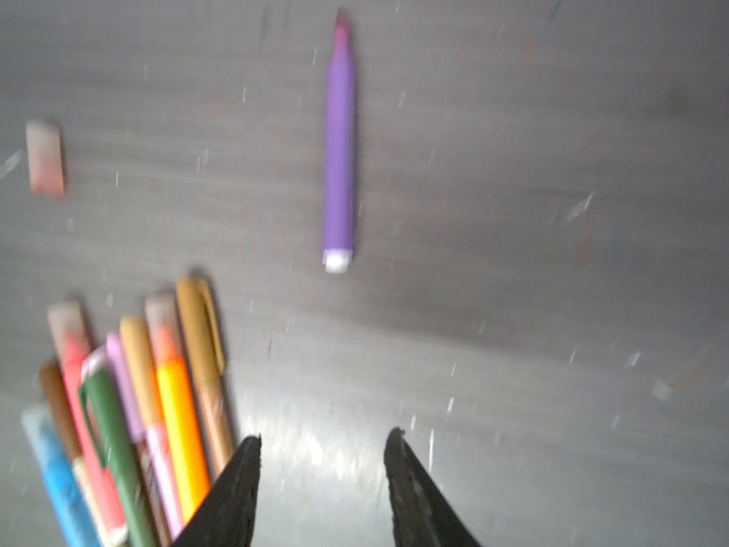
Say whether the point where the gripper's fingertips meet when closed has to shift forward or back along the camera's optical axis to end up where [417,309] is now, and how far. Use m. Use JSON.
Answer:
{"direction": "forward", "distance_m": 0.075}

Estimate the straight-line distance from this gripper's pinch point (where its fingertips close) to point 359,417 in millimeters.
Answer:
80

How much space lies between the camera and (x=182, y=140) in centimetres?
17.2

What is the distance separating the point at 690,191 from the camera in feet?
0.538

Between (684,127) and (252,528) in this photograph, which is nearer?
(252,528)

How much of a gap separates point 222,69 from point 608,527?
0.304 meters

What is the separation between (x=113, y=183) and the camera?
0.570 feet

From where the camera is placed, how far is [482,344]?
16.7cm

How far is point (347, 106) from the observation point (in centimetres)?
15.6

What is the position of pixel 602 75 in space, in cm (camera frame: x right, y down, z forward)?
(11.3, -9.0, 16.5)

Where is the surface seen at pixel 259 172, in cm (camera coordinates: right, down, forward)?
(-6.1, -5.5, 17.0)

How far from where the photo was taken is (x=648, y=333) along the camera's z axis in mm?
165

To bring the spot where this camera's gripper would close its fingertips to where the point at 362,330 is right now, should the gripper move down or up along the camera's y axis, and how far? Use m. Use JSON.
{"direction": "up", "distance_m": 0.022}

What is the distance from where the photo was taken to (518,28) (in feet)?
0.544

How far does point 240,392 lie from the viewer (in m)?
0.172

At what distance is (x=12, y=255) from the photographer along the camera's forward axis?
0.579ft

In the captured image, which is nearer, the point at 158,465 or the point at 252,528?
the point at 252,528

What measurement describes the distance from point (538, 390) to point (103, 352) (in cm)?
24.7

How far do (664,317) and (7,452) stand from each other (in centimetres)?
39.5

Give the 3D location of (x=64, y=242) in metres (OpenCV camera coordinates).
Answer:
(-0.194, -0.019, 0.175)

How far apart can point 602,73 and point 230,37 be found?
0.642 ft

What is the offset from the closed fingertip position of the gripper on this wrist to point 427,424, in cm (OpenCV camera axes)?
(4.5, 2.4, 7.5)

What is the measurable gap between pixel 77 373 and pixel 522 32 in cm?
30.2

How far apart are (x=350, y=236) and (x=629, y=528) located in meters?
0.190
